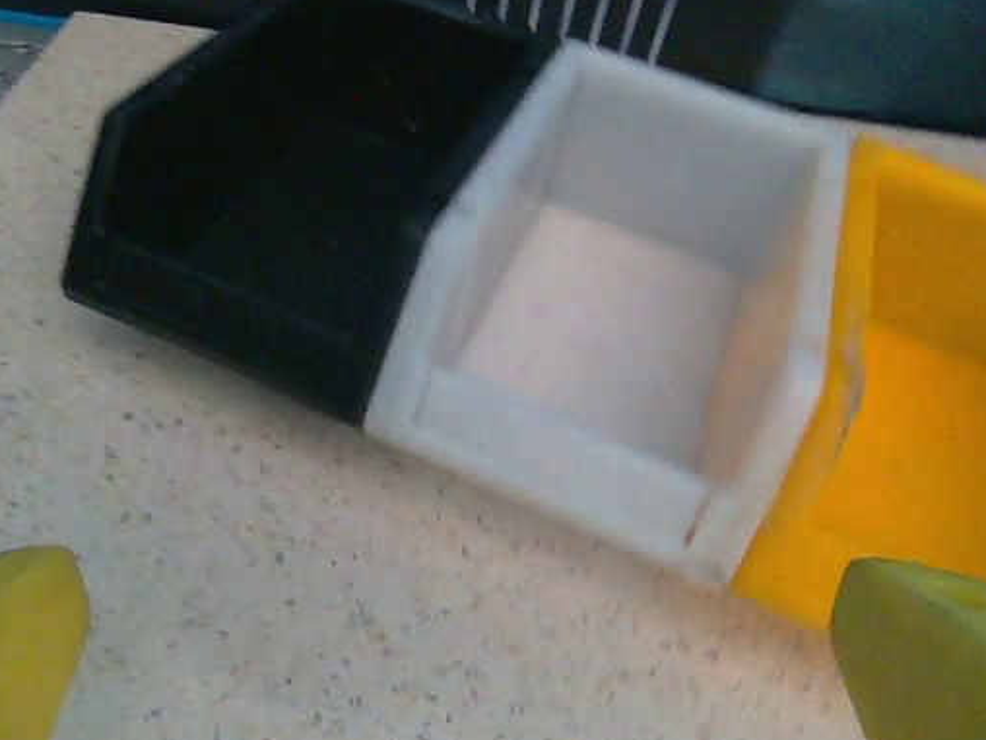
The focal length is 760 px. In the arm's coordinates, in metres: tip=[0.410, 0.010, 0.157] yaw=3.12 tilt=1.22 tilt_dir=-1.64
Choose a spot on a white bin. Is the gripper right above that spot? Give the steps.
White bin: pixel (602, 300)
Spot straight below the gripper: below the image
Offset right in the image ≈ 0.081 m
Offset up in the image ≈ 0.189 m
Image right, in the arm's axes = (cos(yaw), sin(yaw)) = (cos(3.12), sin(3.12)) = (-1.000, 0.022)
Image up, in the arm's axes = (-sin(yaw), cos(yaw)) = (-0.022, -1.000)
Move = offset right × image right + offset up × image up = 0.081 × (-1.000, 0.022) + 0.189 × (-0.022, -1.000) = (-0.085, -0.187) m
New position = tip + move = (0.410, 0.010) + (-0.085, -0.187) = (0.325, -0.177) m
Length of the move = √((-0.085)² + (-0.187)²) = 0.205 m
Lined up (within 0.02 m)? 0.205 ≥ 0.02, so no
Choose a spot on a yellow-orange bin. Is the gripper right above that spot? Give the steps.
Yellow-orange bin: pixel (942, 416)
Spot straight below the gripper: below the image
Offset right in the image ≈ 0.216 m
Offset up in the image ≈ 0.141 m
Image right, in the arm's axes = (cos(yaw), sin(yaw)) = (cos(3.12), sin(3.12)) = (-1.000, 0.022)
Image up, in the arm's axes = (-sin(yaw), cos(yaw)) = (-0.022, -1.000)
Move = offset right × image right + offset up × image up = 0.216 × (-1.000, 0.022) + 0.141 × (-0.022, -1.000) = (-0.219, -0.136) m
New position = tip + move = (0.410, 0.010) + (-0.219, -0.136) = (0.191, -0.126) m
Length of the move = √((-0.219)² + (-0.136)²) = 0.258 m
Lined up (within 0.02 m)? 0.258 ≥ 0.02, so no
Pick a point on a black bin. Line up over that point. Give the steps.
Black bin: pixel (292, 185)
Spot straight below the gripper: below the image
Offset right in the image ≈ -0.060 m
Offset up in the image ≈ 0.247 m
Image right, in the arm's axes = (cos(yaw), sin(yaw)) = (cos(3.12), sin(3.12)) = (-1.000, 0.022)
Image up, in the arm's axes = (-sin(yaw), cos(yaw)) = (-0.022, -1.000)
Move = offset right × image right + offset up × image up = -0.060 × (-1.000, 0.022) + 0.247 × (-0.022, -1.000) = (0.055, -0.248) m
New position = tip + move = (0.410, 0.010) + (0.055, -0.248) = (0.465, -0.238) m
Length of the move = √(0.055² + (-0.248)²) = 0.254 m
Lined up to begin with (within 0.02 m)? 0.254 ≥ 0.02, so no
